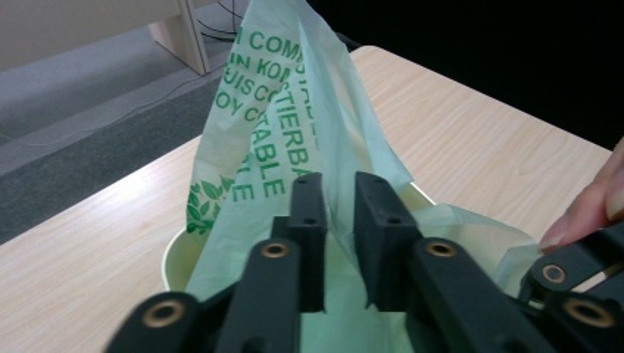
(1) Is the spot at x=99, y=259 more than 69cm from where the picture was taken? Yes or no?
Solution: no
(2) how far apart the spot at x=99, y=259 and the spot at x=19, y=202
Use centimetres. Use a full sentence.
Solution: The distance from the spot at x=99, y=259 to the spot at x=19, y=202 is 119.1cm.
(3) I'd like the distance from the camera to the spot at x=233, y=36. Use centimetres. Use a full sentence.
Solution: Looking through the camera, the spot at x=233, y=36 is about 191.5cm away.
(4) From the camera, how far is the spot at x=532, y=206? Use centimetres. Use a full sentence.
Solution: Along the camera's viewing axis, the spot at x=532, y=206 is 37.1cm out.
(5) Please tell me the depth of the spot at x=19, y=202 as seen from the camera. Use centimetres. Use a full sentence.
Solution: From the lens, the spot at x=19, y=202 is about 116.3cm away.
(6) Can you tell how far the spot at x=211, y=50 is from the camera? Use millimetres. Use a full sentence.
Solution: The spot at x=211, y=50 lies at roughly 1866mm from the camera.
